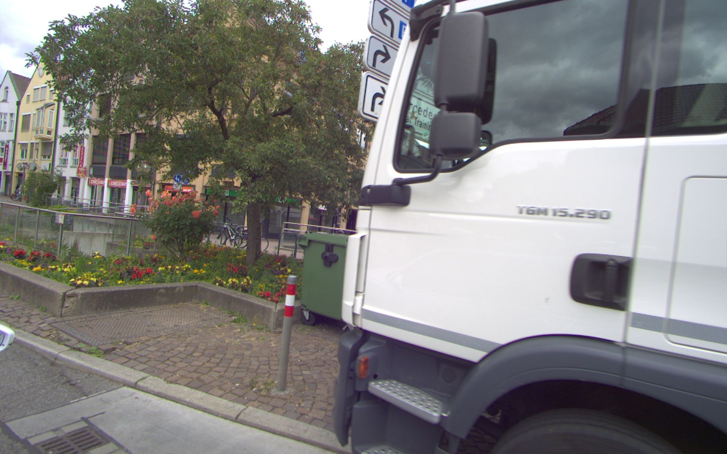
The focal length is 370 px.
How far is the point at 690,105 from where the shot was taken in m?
1.33

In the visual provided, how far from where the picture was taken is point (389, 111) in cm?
191

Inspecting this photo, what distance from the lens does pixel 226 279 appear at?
6662 mm

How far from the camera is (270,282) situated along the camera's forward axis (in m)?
6.86

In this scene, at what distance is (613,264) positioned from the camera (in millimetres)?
1375

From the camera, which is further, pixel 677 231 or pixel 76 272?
pixel 76 272

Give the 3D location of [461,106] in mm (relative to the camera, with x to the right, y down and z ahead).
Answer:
(405, -529, 1568)

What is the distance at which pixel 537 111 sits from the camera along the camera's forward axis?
1471mm

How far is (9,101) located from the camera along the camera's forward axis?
48.3 metres

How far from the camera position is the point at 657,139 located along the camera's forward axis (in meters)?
1.25

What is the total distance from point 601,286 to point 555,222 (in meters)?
0.27

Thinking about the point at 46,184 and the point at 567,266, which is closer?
the point at 567,266

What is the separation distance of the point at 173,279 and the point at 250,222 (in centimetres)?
262

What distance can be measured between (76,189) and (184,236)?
46.3 meters

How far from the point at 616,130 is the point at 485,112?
1.59ft

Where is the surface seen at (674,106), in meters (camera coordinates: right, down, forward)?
(1.07, -0.43, 1.28)

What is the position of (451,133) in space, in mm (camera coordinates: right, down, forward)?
(330, -380, 1424)

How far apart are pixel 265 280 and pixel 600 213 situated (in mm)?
6228

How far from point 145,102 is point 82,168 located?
33181 mm

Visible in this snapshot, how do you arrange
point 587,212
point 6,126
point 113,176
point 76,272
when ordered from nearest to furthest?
1. point 587,212
2. point 76,272
3. point 113,176
4. point 6,126

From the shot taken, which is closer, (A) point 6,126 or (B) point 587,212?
(B) point 587,212

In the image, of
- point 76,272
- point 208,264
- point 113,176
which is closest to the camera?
point 76,272

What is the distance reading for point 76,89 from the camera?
5.85 metres
